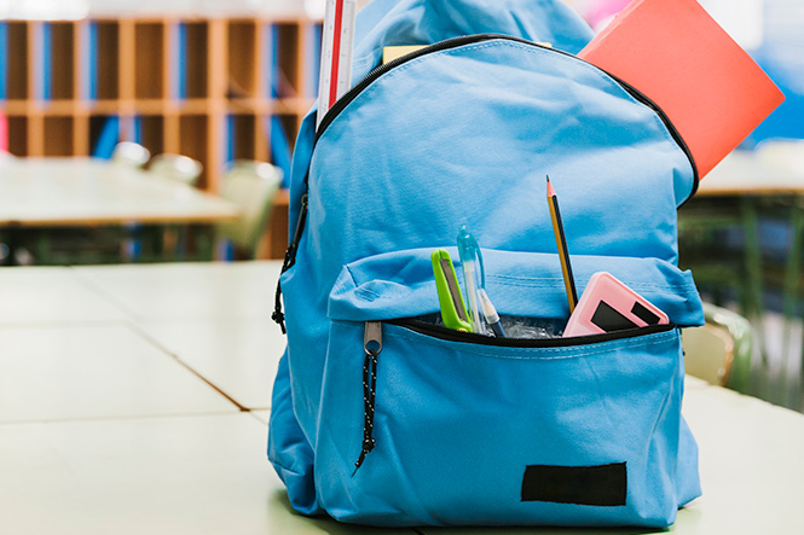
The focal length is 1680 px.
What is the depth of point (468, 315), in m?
1.235
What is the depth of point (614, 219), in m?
1.303
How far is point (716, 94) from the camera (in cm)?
136.4
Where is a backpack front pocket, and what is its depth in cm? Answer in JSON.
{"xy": [493, 422], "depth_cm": 122.5}
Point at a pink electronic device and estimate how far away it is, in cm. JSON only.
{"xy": [611, 308], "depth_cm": 125.5}
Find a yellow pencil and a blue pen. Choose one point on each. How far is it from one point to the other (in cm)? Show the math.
Yellow pencil: at (561, 245), depth ~ 125.4 cm
Blue pen: at (476, 284), depth ~ 123.2 cm
Difference in the image plane ~ 7.1 cm
Depth difference = 125.4 - 123.2 = 2.2 cm
Total distance = sqrt(difference in the image plane**2 + depth difference**2) = sqrt(7.1**2 + 2.2**2) = 7.4 cm
